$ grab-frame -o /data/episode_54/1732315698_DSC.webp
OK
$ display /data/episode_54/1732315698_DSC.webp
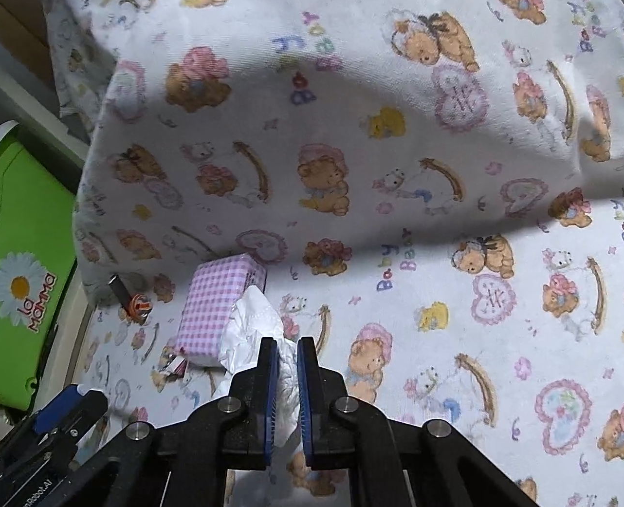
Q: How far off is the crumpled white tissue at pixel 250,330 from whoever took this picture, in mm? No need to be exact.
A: ~151 mm
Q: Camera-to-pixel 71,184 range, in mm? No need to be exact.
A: ~426 mm
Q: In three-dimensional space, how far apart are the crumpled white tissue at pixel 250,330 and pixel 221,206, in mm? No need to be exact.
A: ~74 mm
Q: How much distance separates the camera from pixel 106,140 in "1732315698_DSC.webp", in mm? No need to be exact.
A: ~129 mm
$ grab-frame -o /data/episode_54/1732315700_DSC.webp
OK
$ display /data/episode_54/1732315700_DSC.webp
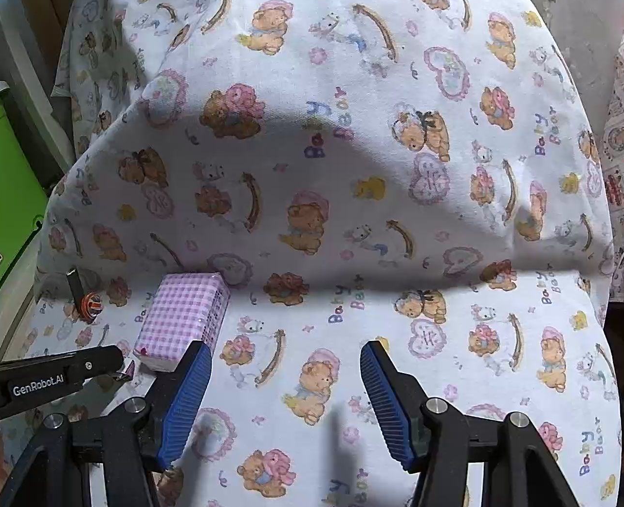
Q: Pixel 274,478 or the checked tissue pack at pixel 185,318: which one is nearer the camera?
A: pixel 274,478
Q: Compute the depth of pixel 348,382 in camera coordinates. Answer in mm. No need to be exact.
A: ~167 mm
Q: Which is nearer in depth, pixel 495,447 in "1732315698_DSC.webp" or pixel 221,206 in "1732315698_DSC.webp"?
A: pixel 495,447 in "1732315698_DSC.webp"
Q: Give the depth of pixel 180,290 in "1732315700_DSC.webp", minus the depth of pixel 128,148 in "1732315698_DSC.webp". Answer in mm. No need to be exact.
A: 66 mm
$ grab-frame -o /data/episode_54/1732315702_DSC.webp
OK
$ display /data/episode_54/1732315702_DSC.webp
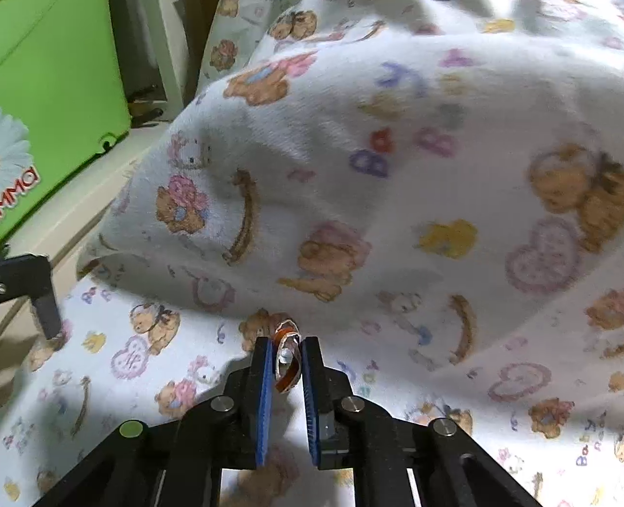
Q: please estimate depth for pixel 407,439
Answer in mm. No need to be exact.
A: ~63 mm
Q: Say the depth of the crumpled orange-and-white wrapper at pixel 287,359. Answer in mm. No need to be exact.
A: ~111 mm
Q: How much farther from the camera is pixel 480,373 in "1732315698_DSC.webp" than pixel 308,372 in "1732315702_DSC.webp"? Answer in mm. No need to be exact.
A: 31 mm
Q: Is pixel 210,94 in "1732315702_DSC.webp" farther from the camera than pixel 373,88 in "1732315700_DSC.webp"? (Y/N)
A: N
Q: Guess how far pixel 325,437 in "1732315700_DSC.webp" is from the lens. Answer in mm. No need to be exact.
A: ~146 mm
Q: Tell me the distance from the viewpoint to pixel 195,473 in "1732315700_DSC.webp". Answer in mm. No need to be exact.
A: ~134 mm
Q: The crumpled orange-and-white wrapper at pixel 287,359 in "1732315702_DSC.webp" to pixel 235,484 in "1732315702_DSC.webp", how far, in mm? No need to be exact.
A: ~66 mm
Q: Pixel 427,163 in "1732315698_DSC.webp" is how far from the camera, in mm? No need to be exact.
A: ~126 mm
